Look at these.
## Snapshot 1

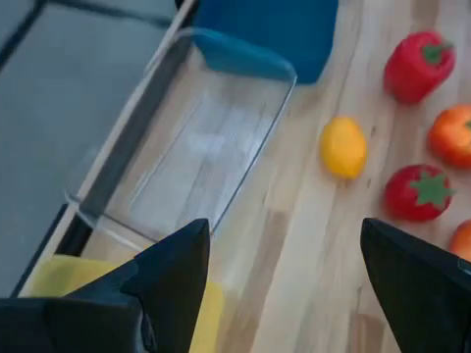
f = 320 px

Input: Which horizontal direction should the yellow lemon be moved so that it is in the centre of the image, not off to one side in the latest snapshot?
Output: Left
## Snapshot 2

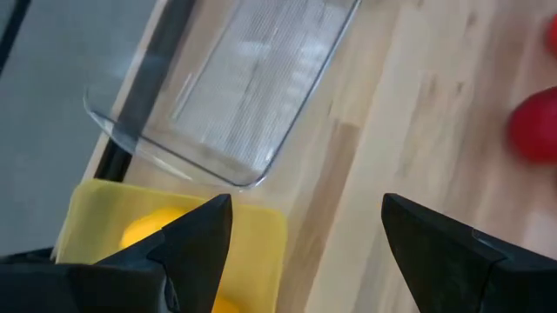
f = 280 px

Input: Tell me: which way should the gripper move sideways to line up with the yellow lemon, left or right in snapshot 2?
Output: Left
